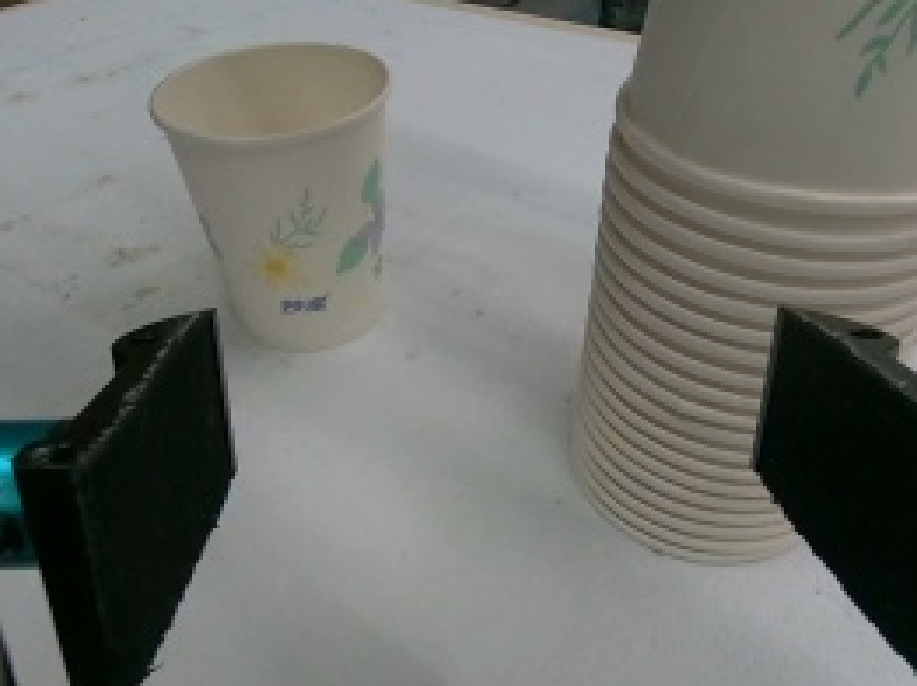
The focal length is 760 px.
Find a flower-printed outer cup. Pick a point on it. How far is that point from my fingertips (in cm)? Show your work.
Where the fingertips would meet: pixel (493, 442), depth ≈ 11.2 cm
Flower-printed outer cup: pixel (267, 110), depth ≈ 25.4 cm
Ahead = object depth − fingertip depth = 25.4 − 11.2 = 14.2 cm
Right of the fingertips ≈ -6.4 cm
Down from the fingertips ≈ -10.3 cm
Distance = √(ahead² + right² + down²) = √(14.2² + (-6.4)² + (-10.3)²) = 18.7 cm
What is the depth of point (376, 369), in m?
0.250
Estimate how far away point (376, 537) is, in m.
0.200
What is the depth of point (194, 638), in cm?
18.1
